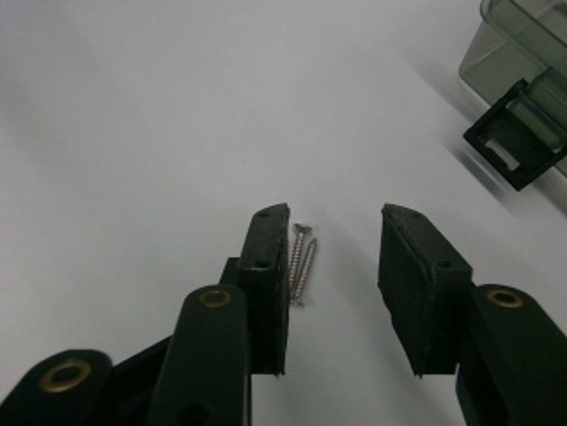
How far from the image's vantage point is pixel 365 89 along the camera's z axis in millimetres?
154

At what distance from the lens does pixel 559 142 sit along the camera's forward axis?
0.114m

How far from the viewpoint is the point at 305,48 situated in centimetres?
16.2

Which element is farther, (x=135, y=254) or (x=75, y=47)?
(x=75, y=47)

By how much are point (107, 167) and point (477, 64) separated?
145 mm

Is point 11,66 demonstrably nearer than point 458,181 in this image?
No

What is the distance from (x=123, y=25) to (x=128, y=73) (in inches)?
1.03

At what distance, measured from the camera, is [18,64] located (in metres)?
0.172

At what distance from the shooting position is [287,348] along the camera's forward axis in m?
0.127

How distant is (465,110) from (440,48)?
0.099 ft

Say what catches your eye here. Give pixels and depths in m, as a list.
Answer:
- black latch (523, 137): 0.122 m

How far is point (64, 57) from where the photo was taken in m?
0.171

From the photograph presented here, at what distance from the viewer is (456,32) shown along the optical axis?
158 millimetres

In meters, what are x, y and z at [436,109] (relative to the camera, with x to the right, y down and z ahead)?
(0.060, -0.041, 0.148)

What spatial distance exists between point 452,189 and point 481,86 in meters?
0.041

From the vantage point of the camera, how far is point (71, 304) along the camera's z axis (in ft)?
0.453

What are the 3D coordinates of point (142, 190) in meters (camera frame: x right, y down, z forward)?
(-0.053, -0.008, 0.149)

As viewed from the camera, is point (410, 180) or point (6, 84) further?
point (6, 84)
